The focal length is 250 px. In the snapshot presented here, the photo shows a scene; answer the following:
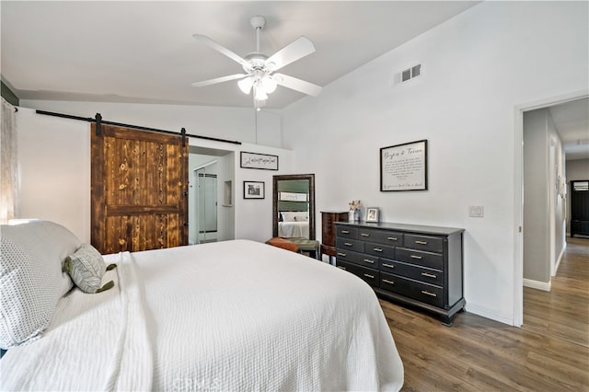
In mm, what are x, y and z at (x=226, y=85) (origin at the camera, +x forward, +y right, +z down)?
(3727, -1022, -1676)

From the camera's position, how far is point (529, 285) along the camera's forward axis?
10.8 ft

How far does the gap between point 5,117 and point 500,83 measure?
4799 mm

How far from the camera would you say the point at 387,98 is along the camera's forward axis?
3371mm

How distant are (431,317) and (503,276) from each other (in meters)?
0.81

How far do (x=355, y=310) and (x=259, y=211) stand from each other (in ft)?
11.4

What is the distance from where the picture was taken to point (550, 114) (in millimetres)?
3590

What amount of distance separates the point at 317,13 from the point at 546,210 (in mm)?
3678

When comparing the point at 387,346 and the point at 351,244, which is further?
the point at 351,244

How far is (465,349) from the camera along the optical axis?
199 cm

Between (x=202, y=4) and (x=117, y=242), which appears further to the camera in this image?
(x=117, y=242)

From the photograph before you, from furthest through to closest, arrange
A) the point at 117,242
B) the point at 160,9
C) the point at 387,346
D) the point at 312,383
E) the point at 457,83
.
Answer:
the point at 117,242, the point at 457,83, the point at 160,9, the point at 387,346, the point at 312,383

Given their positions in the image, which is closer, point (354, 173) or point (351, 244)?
point (351, 244)

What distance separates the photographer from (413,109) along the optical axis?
3096 mm

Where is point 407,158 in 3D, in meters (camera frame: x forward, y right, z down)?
(3.15, 1.44, -0.48)

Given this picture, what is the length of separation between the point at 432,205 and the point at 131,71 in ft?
12.9

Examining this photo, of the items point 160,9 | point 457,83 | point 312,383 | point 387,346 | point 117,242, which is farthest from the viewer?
point 117,242

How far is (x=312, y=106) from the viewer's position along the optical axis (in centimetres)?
457

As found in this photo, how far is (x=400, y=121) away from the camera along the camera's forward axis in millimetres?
3230

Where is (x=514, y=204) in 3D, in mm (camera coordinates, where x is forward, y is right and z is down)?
(2350, 2101, 83)

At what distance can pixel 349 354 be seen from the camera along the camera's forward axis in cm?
123

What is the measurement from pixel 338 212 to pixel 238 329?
3.17 m

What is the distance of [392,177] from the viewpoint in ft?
10.8
